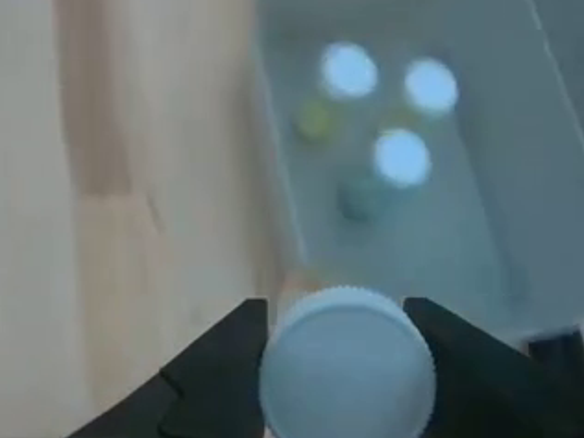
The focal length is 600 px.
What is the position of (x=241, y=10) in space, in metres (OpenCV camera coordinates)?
(-0.031, -0.127, 0.362)

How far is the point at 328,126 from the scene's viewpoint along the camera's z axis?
1.116 feet

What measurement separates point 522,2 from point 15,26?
0.880 ft

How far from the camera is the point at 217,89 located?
339 mm

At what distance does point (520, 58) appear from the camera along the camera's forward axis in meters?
0.314

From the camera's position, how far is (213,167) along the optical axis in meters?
0.324

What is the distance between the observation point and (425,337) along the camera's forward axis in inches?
3.57

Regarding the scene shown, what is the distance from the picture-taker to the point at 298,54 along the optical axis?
34.5cm

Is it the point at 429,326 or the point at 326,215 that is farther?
the point at 326,215

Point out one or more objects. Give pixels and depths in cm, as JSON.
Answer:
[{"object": "small white-capped pill bottle", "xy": [348, 381], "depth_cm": 8.8}, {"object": "translucent pale blue-grey plastic basket", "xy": [570, 206], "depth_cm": 29.5}]

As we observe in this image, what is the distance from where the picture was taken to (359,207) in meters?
0.320

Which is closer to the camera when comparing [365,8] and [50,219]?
[50,219]

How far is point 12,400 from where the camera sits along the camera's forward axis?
10.47 inches

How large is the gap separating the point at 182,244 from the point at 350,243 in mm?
90

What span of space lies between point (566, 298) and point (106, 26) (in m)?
0.284

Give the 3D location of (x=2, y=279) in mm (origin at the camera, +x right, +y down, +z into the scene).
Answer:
(-137, 29, 280)

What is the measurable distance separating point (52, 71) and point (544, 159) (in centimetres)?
26.3
